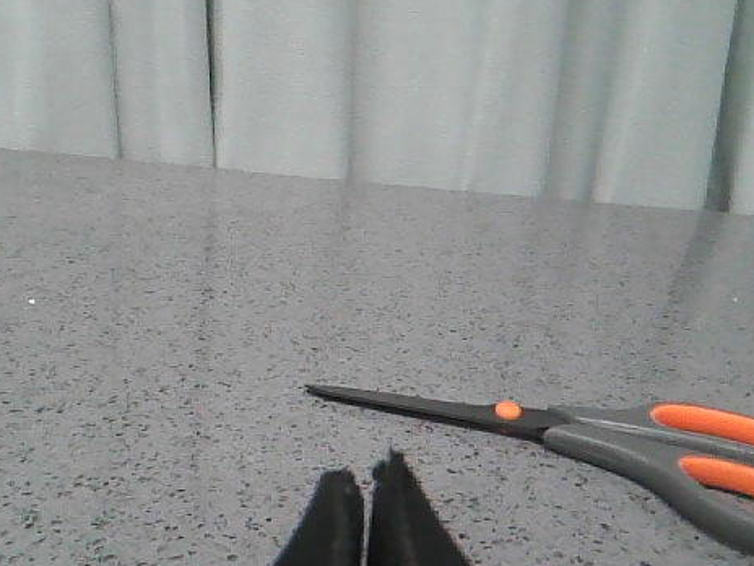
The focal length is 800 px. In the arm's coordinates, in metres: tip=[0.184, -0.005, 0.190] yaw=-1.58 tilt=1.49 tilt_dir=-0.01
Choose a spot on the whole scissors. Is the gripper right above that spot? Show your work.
Whole scissors: pixel (615, 438)
Where the gripper would land: below the image
Gap right in the image ≈ 0.102 m
Gap up in the image ≈ 0.158 m
Image right, in the arm's axes = (cos(yaw), sin(yaw)) = (cos(-1.58), sin(-1.58)) = (-0.009, -1.000)
Image up, in the arm's axes = (-sin(yaw), cos(yaw)) = (1.000, -0.009)
Move = gap right × image right + gap up × image up = 0.102 × (-0.009, -1.000) + 0.158 × (1.000, -0.009) = (0.157, -0.103) m
Target = tip + move = (0.184, -0.005) + (0.157, -0.103) = (0.341, -0.108) m
Distance to move = √(0.157² + (-0.103)²) = 0.188 m
Lined up (within 0.02 m)? 0.188 ≥ 0.02, so no
